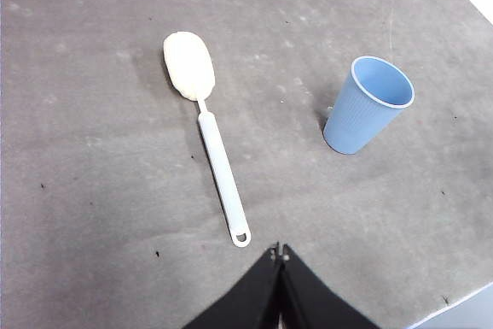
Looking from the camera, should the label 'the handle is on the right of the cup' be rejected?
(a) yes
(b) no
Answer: (a) yes
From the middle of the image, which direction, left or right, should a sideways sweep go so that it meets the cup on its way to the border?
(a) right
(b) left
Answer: (a) right
